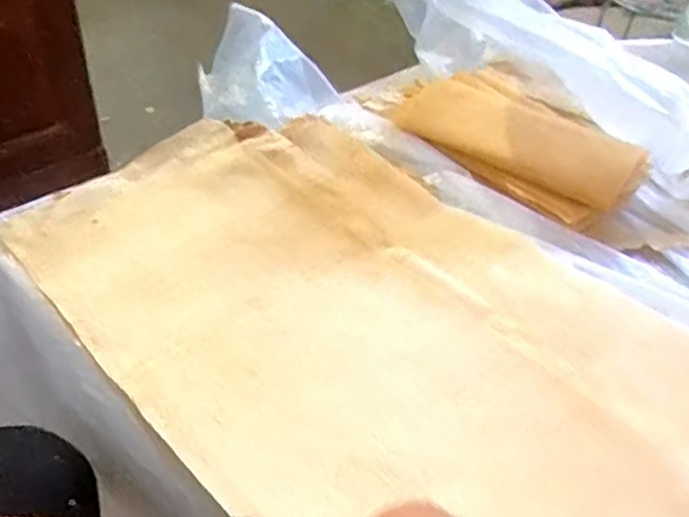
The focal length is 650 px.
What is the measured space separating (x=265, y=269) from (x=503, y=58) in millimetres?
527

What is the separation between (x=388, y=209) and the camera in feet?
2.115

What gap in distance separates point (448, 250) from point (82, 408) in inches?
13.56

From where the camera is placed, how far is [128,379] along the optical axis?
1.628 feet

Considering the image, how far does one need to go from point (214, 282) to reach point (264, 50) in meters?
0.351

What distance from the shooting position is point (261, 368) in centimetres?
51.5

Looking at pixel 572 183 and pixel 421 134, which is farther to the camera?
pixel 421 134

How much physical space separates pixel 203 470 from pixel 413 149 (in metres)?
0.443

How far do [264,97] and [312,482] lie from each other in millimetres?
483

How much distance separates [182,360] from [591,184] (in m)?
0.437

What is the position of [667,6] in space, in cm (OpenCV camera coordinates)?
(78.6, -61.3, 158.5)

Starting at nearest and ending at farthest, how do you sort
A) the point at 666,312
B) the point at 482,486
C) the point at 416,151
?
the point at 482,486 < the point at 666,312 < the point at 416,151

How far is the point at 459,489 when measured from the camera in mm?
433

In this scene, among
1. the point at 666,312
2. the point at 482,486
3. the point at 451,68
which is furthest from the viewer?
the point at 451,68

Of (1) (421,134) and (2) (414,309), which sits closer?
(2) (414,309)

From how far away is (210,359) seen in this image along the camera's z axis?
519mm

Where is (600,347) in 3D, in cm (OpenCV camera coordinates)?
(20.8, 7.2, 52.7)

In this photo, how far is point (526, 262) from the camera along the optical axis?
598 millimetres

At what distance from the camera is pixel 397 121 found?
30.40 inches

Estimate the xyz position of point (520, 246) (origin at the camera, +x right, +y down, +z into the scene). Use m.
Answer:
(0.166, -0.011, 0.613)

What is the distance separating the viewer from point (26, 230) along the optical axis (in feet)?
2.067

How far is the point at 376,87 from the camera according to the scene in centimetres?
92.5

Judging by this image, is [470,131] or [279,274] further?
[470,131]
